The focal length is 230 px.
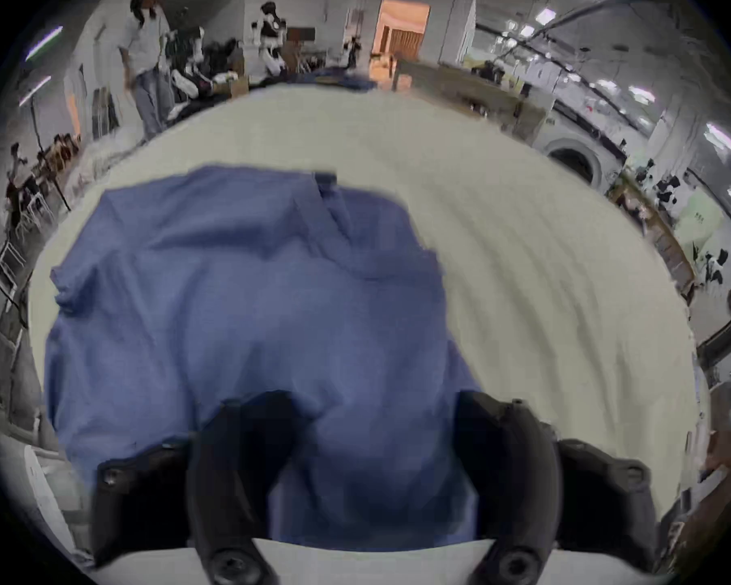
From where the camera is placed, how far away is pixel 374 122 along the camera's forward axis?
0.298 meters

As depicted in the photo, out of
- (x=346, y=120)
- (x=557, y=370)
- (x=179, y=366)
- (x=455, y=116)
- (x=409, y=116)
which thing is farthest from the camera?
(x=455, y=116)

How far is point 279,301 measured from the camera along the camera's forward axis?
0.114 meters

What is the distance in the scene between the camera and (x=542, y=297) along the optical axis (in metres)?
0.161

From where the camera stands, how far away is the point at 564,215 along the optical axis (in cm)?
26.6

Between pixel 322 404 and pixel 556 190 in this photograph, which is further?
pixel 556 190

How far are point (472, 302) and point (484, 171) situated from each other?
23.5 centimetres

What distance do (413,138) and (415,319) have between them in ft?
0.976

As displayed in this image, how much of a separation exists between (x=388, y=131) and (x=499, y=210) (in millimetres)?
198

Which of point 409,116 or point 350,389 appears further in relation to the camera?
point 409,116

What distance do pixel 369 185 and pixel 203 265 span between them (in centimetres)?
15.6

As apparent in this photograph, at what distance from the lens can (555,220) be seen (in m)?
0.244

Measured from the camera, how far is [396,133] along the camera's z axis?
283 millimetres

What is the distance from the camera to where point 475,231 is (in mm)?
188

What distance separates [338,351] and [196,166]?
0.859 ft

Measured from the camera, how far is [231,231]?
0.109 metres

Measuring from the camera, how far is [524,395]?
115 mm

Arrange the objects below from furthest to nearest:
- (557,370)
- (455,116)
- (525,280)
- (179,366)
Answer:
1. (455,116)
2. (525,280)
3. (557,370)
4. (179,366)

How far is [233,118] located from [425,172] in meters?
0.328

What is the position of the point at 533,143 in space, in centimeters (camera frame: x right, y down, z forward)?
(88.9, -79.3, 83.7)

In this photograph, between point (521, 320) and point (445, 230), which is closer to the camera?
point (521, 320)

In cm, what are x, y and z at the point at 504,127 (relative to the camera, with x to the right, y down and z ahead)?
(91.3, -109.2, 108.2)

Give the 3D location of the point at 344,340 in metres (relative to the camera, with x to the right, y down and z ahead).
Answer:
(-0.010, 0.022, 0.105)
